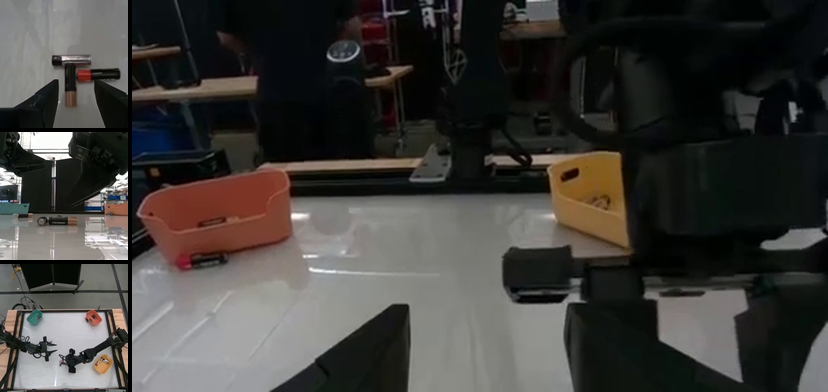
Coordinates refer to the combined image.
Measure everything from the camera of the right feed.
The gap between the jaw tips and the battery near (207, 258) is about 447 mm.
